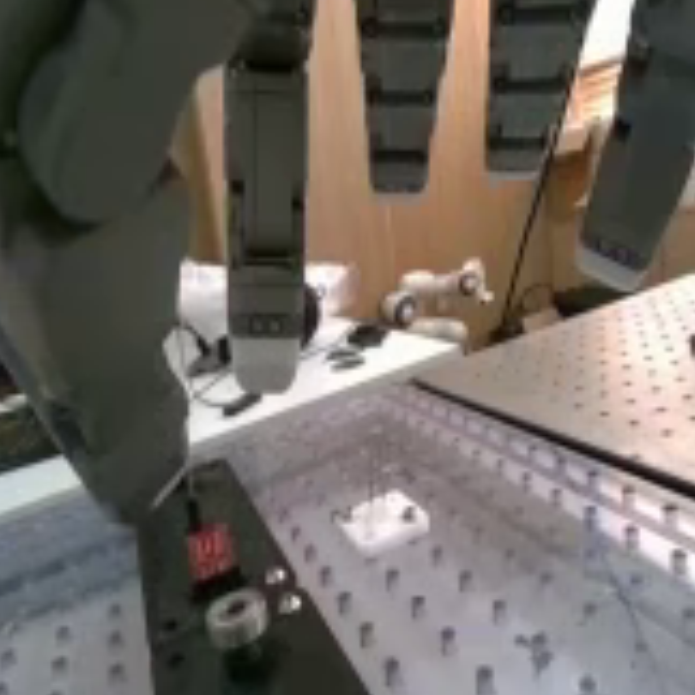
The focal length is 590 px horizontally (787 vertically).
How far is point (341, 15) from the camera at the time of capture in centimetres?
273.8

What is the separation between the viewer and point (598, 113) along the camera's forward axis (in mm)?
3232

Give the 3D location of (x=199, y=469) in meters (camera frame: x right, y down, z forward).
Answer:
(-0.110, 0.069, 0.437)

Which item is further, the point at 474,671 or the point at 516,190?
the point at 516,190

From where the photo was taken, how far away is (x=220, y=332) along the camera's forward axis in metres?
1.19

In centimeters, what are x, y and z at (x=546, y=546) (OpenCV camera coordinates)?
(9.1, 6.9, 26.3)

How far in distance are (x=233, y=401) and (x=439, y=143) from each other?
2.35 metres

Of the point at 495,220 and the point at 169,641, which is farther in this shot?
the point at 495,220

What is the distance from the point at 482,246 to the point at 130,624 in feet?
9.80

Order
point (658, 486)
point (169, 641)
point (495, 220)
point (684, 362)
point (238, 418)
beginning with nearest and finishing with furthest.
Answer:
point (169, 641) < point (658, 486) < point (684, 362) < point (238, 418) < point (495, 220)

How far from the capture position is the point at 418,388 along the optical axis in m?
0.54

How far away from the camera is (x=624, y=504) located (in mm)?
281

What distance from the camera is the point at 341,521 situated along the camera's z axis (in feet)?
1.05

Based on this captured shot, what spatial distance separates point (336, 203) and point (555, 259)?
4.395ft

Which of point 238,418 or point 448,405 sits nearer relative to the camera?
point 448,405

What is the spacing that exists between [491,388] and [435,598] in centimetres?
25.4

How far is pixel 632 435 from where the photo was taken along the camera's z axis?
1.131ft

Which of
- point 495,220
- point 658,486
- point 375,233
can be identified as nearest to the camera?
point 658,486

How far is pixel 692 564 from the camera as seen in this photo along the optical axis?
229 millimetres

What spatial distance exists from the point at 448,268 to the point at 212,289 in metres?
2.03

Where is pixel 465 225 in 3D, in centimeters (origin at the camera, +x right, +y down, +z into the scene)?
(61.3, -47.6, 305.8)

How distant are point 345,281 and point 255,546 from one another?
102.8cm

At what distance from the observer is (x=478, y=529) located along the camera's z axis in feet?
0.95
